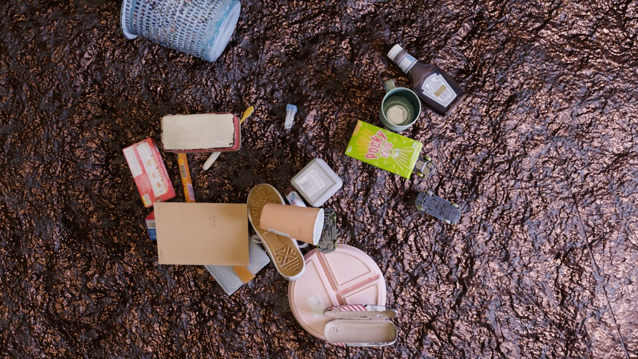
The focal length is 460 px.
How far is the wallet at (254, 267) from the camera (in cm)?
106.9
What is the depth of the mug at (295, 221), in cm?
96.7
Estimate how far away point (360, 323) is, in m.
0.962
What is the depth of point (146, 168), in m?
1.079
